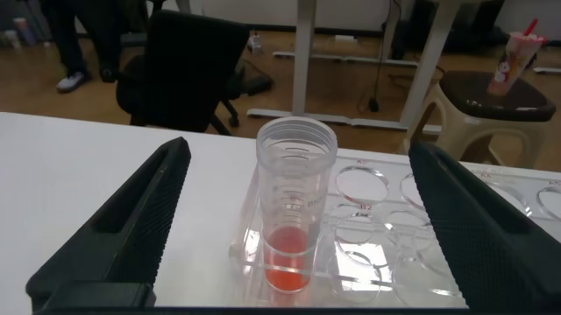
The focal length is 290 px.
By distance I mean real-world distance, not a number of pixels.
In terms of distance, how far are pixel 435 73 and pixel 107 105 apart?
2.31 meters

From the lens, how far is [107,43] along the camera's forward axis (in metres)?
0.78

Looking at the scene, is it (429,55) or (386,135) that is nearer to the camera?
(429,55)

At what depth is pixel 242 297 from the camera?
7.16 inches

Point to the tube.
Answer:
[294, 210]

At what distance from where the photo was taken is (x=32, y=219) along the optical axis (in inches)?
8.91

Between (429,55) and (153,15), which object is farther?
(429,55)

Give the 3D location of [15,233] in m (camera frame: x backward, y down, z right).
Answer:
(-0.216, 0.056, -0.202)

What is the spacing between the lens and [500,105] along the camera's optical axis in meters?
0.86

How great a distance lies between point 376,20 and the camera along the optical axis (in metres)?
2.75

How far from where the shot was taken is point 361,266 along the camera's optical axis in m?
0.19

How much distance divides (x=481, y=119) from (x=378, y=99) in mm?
1006

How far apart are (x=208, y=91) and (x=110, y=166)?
588 mm

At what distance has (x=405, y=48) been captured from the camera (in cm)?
239.3

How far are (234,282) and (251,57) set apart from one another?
7.758ft

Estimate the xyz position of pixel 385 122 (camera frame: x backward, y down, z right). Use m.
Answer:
(-1.570, -0.210, 0.592)

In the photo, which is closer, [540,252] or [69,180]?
[540,252]

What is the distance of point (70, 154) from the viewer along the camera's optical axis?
28.8cm
